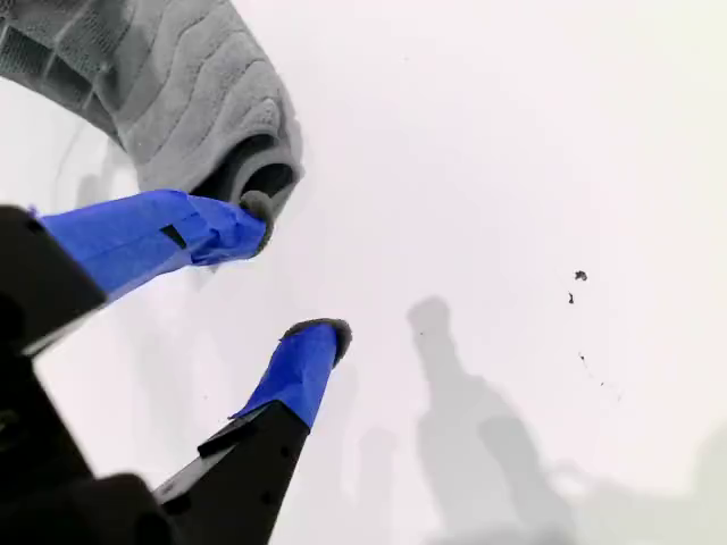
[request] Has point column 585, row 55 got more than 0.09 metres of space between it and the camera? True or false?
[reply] True.
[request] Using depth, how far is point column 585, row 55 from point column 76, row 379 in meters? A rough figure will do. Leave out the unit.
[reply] 0.36
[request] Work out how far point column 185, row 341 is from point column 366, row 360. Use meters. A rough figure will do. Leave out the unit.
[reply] 0.12
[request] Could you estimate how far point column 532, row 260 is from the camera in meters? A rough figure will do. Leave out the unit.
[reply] 0.20
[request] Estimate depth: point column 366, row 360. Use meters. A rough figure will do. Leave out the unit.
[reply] 0.23
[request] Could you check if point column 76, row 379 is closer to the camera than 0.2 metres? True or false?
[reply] False.
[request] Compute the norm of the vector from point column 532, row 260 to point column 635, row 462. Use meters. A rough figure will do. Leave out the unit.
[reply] 0.08
